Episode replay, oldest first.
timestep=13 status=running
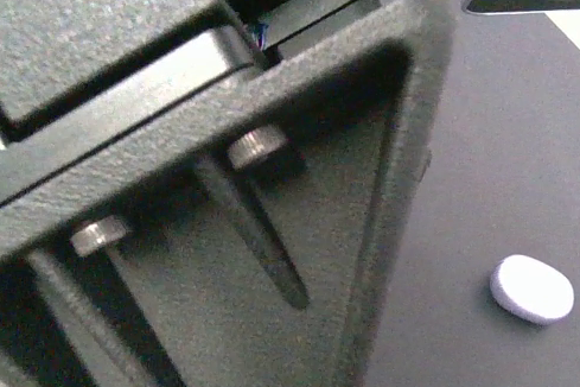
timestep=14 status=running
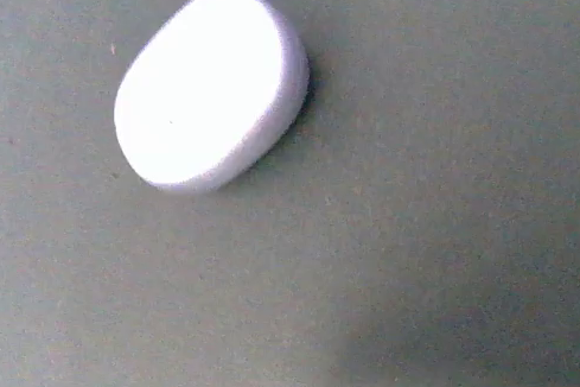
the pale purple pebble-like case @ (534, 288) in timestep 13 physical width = 0.061 meters
